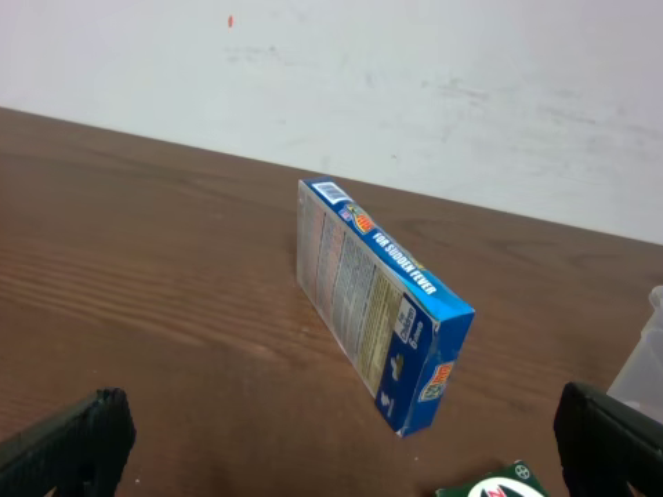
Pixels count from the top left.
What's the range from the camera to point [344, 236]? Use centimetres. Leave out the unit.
29.7

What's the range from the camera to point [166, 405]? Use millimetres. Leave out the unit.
276

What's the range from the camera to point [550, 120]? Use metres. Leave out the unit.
0.545

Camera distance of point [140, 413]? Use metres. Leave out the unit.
0.268

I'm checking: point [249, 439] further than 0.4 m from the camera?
Nope

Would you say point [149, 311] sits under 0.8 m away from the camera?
Yep

